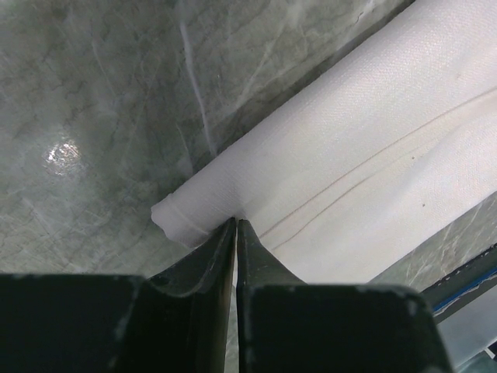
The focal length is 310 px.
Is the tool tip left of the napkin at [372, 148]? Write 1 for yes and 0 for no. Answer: 1
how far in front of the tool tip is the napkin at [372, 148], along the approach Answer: 1.3 in
